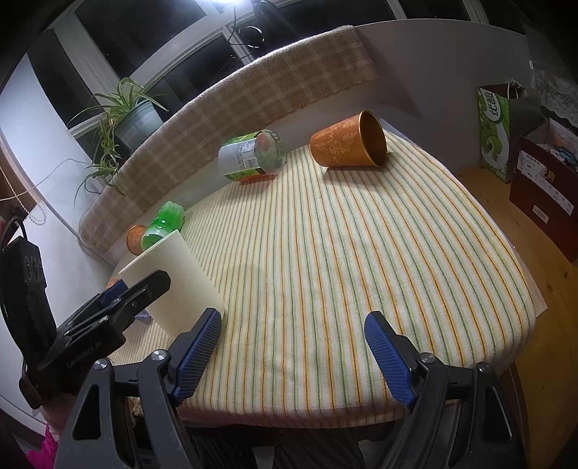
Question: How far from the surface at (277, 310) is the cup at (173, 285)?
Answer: I get 93mm.

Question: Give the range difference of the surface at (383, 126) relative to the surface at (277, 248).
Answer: It's 66mm farther away.

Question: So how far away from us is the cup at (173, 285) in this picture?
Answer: Its depth is about 168mm.

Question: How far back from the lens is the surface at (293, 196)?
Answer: 296mm from the camera.

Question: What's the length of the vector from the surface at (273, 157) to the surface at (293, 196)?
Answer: Estimated: 101mm.

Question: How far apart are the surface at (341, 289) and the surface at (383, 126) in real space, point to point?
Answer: I get 299mm.

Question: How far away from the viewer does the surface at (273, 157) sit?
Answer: Around 347mm.

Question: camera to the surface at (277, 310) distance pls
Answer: Roughly 193mm.

